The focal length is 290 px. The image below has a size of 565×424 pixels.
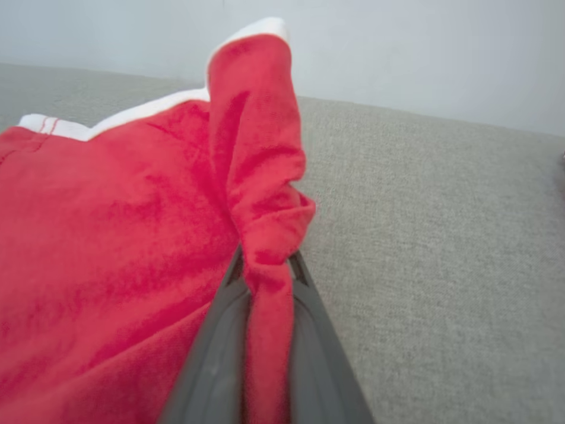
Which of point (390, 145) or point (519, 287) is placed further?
point (390, 145)

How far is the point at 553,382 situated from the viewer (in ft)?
0.36

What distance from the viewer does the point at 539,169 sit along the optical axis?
0.702ft

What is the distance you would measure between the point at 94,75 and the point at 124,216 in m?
0.25

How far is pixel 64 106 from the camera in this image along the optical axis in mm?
253

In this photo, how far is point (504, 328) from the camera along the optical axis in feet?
0.41

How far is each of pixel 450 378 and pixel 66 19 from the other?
0.61 m

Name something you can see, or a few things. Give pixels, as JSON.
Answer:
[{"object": "garment", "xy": [75, 259]}]

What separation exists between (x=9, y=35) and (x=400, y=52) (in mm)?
601

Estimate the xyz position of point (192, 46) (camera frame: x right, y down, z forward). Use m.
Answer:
(-0.125, -0.230, 0.419)

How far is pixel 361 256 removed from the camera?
0.487ft

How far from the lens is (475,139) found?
0.24m

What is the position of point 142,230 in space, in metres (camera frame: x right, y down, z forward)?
(-0.065, 0.008, 0.134)

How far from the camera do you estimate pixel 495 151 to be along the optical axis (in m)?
0.23

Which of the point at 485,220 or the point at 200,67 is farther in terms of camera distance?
the point at 200,67

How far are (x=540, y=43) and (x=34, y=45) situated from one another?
0.71m

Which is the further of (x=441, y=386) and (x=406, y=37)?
(x=406, y=37)

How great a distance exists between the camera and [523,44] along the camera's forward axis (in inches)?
13.16
